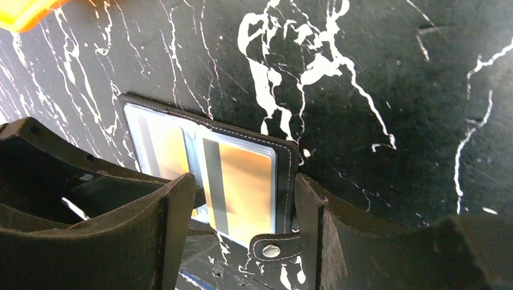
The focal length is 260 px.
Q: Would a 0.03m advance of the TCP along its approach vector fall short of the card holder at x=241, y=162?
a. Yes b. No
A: b
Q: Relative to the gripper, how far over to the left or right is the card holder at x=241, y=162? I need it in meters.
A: left: 0.002m
